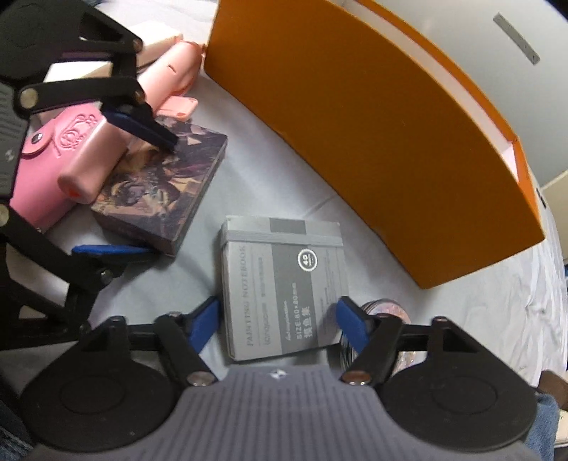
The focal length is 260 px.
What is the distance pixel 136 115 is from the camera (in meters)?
0.111

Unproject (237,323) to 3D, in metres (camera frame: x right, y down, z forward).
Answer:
(-0.022, 0.044, 0.135)

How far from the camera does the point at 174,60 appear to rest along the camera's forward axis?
0.530ft

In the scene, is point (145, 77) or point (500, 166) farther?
point (145, 77)

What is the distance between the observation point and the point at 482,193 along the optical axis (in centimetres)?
12.4

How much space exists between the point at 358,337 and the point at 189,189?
0.393 ft

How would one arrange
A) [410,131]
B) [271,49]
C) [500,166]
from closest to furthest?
1. [500,166]
2. [410,131]
3. [271,49]

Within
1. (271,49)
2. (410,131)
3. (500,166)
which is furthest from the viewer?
(271,49)

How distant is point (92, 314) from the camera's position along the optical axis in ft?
0.403

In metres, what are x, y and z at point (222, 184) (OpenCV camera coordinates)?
(-0.039, -0.038, 0.177)

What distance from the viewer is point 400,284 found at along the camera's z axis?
199 mm

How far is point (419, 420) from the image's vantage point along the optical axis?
3.8cm

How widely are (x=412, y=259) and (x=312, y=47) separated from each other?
173mm

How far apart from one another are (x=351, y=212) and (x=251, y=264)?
0.100 m

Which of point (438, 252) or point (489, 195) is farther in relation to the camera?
point (438, 252)

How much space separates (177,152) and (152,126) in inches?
1.12

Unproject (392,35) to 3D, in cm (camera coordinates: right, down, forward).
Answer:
(14.3, -26.0, 24.1)

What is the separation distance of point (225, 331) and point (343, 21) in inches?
7.68

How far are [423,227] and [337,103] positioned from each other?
0.104 m

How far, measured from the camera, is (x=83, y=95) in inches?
2.80

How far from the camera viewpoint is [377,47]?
4.51 inches

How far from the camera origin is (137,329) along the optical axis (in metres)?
0.083
